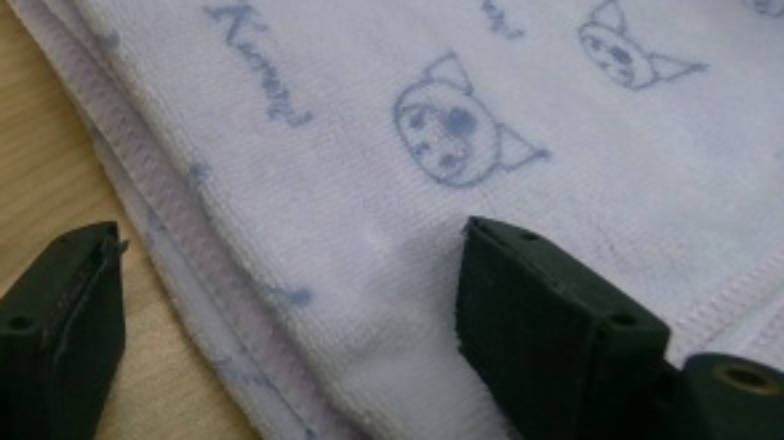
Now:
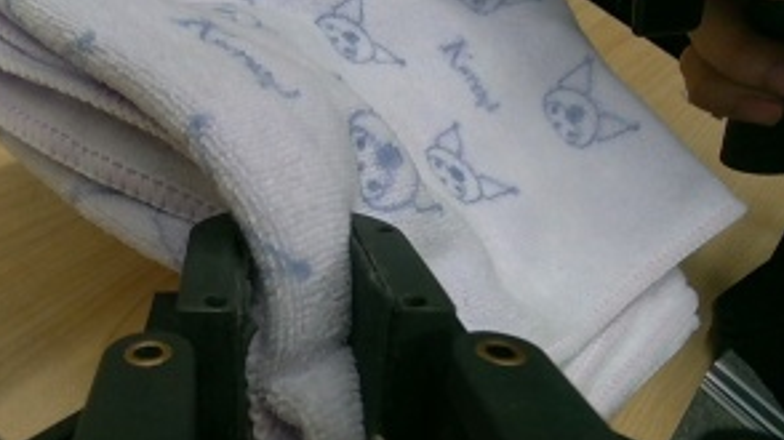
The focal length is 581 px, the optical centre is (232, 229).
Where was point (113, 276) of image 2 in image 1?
hidden
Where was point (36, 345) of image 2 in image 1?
[96, 192]
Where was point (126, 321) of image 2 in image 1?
hidden
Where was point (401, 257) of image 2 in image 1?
on the gripper
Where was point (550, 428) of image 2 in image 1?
on the gripper
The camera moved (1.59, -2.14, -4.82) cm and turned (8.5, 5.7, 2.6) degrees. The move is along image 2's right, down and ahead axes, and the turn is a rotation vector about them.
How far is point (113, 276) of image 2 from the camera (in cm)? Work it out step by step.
Same point in image 1: hidden, so can't triangulate
Depth by eye ≈ 18.2 cm
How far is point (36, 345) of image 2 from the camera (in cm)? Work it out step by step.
Same point in image 1: (96, 192)
Lens distortion: small
Without the rotation = (96, 192) rotated by (-8.5, -5.7, -2.6) degrees = (33, 286)
Disparity in y = 286 - 345 = -59 px
Pixels from centre = 286 - 229 = 57 px
Depth = (focal length * move down - pixels from centre * move ahead) / disparity = (581 * (-2.14) - 57 * (-4.82)) / (-59) = (-1243.34 - (-274.74)) / (-59) = -968.6 / (-59) = 16.4 cm
